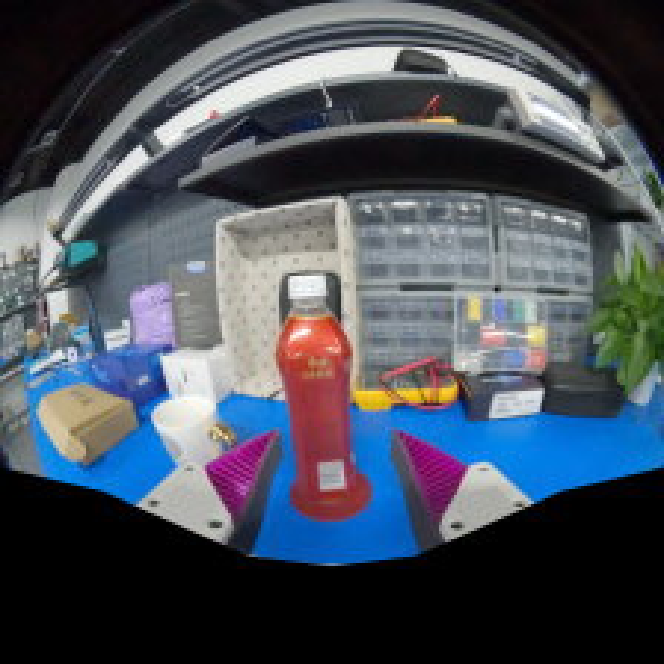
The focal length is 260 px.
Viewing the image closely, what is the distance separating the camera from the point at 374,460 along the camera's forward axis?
31.3cm

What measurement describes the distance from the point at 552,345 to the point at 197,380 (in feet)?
2.487

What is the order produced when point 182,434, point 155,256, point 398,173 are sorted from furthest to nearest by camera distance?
point 155,256
point 398,173
point 182,434

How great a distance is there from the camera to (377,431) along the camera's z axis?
1.257 feet

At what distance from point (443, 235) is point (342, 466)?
0.441 metres

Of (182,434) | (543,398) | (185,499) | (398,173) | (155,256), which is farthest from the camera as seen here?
(155,256)

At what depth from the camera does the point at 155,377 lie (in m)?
0.498

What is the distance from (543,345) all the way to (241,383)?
63.9 centimetres

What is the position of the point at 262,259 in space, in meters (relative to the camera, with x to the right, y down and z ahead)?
(-0.154, -0.154, 0.531)

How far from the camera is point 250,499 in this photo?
8.1cm

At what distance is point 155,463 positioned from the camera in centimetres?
28.3

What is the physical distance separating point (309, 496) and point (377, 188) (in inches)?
24.07

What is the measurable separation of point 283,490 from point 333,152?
0.521m

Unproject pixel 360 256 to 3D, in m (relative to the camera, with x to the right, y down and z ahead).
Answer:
(0.053, -0.147, 0.499)

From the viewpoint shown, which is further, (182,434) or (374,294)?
(374,294)

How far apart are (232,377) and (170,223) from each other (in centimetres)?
77.1

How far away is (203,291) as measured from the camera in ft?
1.788

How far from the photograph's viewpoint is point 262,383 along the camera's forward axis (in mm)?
548

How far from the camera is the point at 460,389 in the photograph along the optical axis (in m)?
0.443

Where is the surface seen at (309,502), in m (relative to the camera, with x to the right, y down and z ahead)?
(-0.024, 0.176, 0.222)

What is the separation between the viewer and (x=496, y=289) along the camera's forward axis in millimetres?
445

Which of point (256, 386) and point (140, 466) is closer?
point (140, 466)
